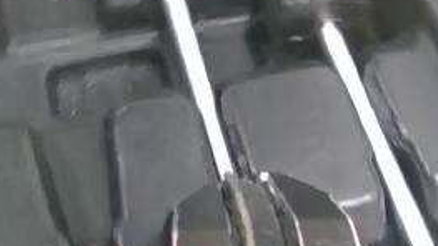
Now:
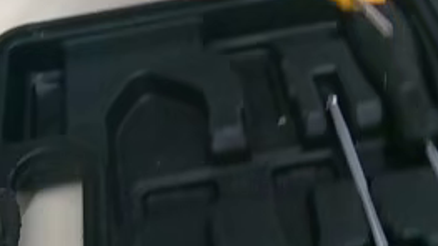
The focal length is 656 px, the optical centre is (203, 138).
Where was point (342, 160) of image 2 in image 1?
[173, 52]
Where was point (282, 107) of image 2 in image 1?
out of view
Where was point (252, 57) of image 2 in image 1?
out of view
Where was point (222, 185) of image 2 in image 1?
out of view
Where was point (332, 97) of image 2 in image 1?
out of view
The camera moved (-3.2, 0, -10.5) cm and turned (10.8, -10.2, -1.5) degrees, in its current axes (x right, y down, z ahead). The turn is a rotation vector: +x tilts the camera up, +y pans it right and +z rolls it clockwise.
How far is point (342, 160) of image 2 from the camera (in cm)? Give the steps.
In image 1: (173, 52)
Lens distortion: small
Corrected for the turn = (173, 52) rotated by (-10.8, 10.2, 1.5) degrees = (291, 177)
Shift in x = 291 - 342 = -51 px
Pixels from centre = 291 - 203 = 88 px
Depth = (focal length × move right - pixels from centre × move ahead) / shift = (656 × (-3.2) - 88 × (-10.5)) / (-51) = (-2099.2 - (-924)) / (-51) = -1175.2 / (-51) = 23.0 cm
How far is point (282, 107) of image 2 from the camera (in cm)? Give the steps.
In image 1: out of view, so can't triangulate
Depth by eye ≈ 25.2 cm
